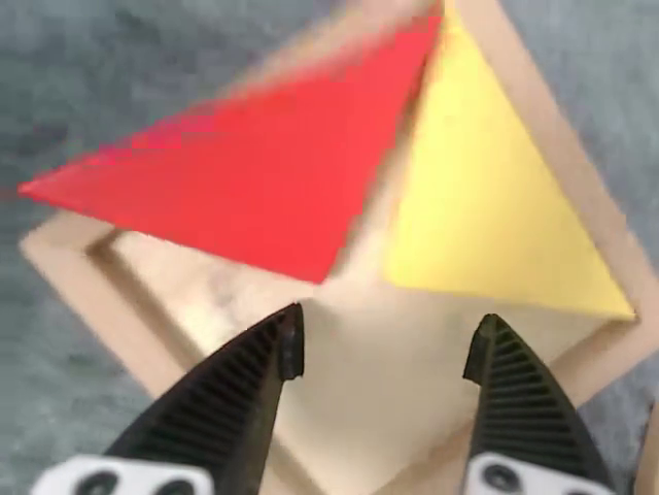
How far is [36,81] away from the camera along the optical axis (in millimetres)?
113

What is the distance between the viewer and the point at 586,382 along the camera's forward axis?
0.424 feet

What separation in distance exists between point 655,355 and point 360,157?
0.110 m

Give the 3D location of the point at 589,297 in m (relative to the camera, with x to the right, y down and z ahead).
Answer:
(0.071, 0.015, 0.126)

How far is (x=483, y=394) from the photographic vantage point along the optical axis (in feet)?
0.304

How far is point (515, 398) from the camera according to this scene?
91mm

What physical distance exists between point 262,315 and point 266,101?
0.055m

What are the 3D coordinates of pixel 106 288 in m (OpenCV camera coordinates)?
(-0.053, 0.011, 0.114)

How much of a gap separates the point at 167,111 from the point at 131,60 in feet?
0.047

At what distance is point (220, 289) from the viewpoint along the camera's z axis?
0.123 metres

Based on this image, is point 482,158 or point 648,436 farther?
point 648,436

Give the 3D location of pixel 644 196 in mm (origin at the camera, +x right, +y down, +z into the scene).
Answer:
(91, -13, 134)

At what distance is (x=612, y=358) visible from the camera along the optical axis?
0.129m

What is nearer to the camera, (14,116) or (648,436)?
(14,116)

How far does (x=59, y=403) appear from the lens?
0.125 m

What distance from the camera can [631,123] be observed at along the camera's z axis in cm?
13.0

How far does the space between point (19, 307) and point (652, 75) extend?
18.0cm

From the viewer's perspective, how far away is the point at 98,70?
0.375 ft

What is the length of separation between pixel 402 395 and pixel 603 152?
3.46 inches

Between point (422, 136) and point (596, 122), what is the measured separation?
2.05 inches
